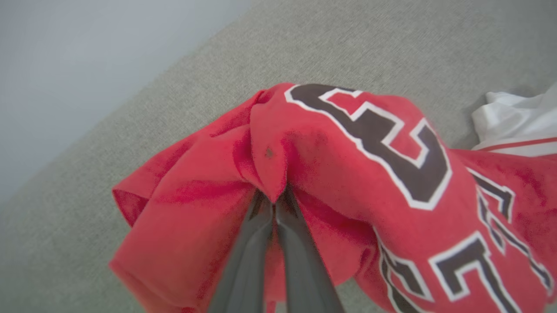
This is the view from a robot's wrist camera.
How far away from the viewer does the spot at pixel column 476, row 110 sit?
Options: 168 cm | 41 cm | 83 cm | 20 cm
Answer: 20 cm
Can you tell me which is farther away, the spot at pixel column 492, row 126 or the pale wall at column 87, row 65?
Options: the pale wall at column 87, row 65 | the spot at pixel column 492, row 126
Answer: the pale wall at column 87, row 65
Tell me the distance from the viewpoint to the spot at pixel column 472, row 72.
Options: 22 cm | 47 cm | 100 cm
Answer: 22 cm
Which is nearer to the camera, would you say: the spot at pixel column 118, row 18 or the spot at pixel column 53, row 200?
Options: the spot at pixel column 53, row 200 | the spot at pixel column 118, row 18
Answer: the spot at pixel column 53, row 200
Between the pale wall at column 87, row 65 and the spot at pixel column 483, row 120, what's the distance?
Options: 43 cm | 94 cm
Answer: 43 cm
Find the distance between the spot at pixel column 215, row 71 and the camera.
Options: 46 cm | 30 cm | 13 cm | 20 cm
Answer: 20 cm
